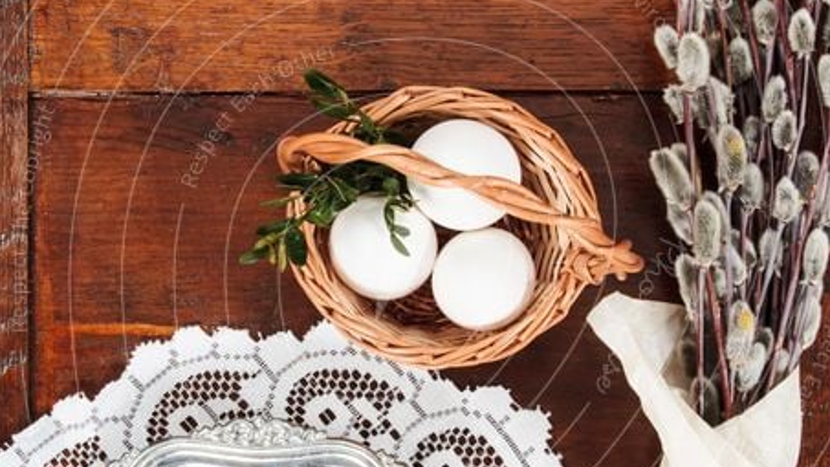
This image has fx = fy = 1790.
Grasp planning: width of the white egg near 471,162? (in centimeters) Format: JSON
=> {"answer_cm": 4.7}
I need the width of the wicker basket near 528,215. (in centimeters) Format: JSON
=> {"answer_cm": 14.4}
the depth at the green leafy sprig near 330,185? (in centimeters) Format: JSON
=> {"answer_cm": 75.3}
Width of the green leafy sprig near 330,185 please. (in centimeters) Format: JSON
=> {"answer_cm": 6.0}
